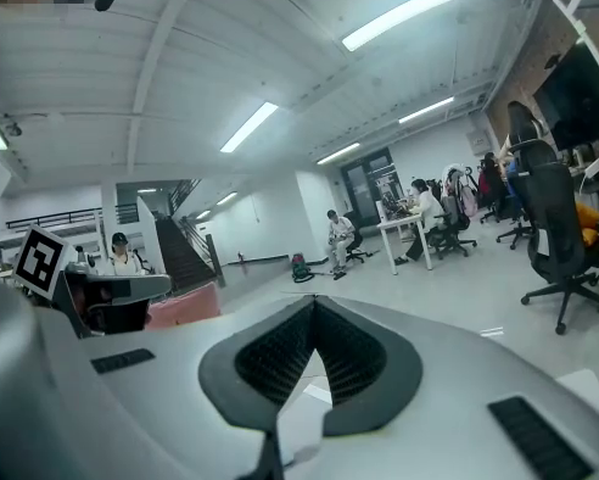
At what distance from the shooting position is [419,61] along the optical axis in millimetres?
1579

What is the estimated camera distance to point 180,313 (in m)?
1.080

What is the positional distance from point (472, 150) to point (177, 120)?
605.0 centimetres

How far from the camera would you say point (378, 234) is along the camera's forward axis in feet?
17.838

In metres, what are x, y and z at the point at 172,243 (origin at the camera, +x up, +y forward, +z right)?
(-0.204, 5.350, -4.037)

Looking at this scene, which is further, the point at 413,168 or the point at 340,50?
the point at 413,168

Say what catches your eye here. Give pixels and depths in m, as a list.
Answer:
- table [408,219]: 2.063 m

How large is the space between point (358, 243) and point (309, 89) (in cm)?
287.2

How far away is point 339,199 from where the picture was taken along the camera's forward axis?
16.423 feet

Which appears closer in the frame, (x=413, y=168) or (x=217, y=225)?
(x=413, y=168)

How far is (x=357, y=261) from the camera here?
3727mm

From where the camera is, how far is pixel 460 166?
1839 millimetres

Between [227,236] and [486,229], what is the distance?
6.911 meters

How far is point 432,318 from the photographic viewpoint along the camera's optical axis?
1290 mm

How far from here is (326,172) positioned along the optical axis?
5071 mm

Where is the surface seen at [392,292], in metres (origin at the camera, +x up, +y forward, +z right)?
(-0.646, 1.988, 1.066)

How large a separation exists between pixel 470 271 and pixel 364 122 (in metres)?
3.542

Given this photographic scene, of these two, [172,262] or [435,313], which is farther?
[172,262]
